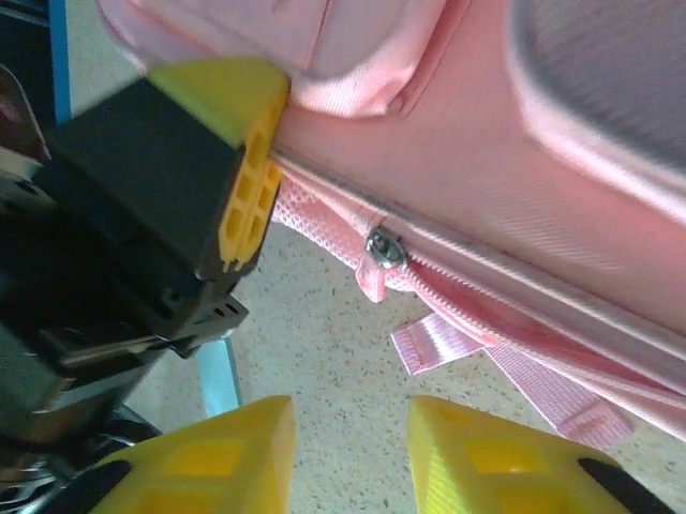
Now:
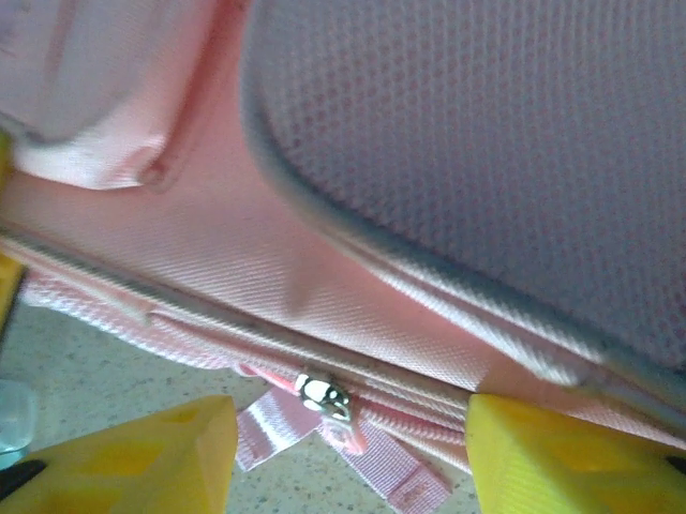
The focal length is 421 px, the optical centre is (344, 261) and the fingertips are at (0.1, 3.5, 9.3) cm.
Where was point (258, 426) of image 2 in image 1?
[429, 337]
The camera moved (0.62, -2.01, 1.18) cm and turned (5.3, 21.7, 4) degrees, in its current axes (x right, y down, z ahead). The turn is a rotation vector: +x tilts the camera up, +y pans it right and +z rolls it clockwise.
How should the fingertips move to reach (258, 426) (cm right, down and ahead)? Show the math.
In image 1: (429, 337)
Lens distortion: small
With the camera's turn undone = (429, 337) rotated by (-5.3, -21.7, -4) degrees = (274, 377)
Shift in y = 377 - 426 = -49 px
Pixels from centre = 377 - 261 = 116 px
Depth = (focal length * move down - pixels from centre * move ahead) / shift = (421 * (-2.01) - 116 * 1.18) / (-49) = (-846.21 - 136.88) / (-49) = -983.09 / (-49) = 20.1 cm
Right of the camera = (x - centre x) * depth / focal length = (258 - 344) * 20.1 / 421 = -4.1 cm
Down from the camera = (y - centre y) * depth / focal length = (426 - 261) * 20.1 / 421 = 7.9 cm
From the fingertips = (right, down, depth) - fingertips = (-4.1, 7.9, 20.1) - (0.1, 3.5, 9.3) = (-4.2, 4.4, 10.8) cm
Between the fingers? no
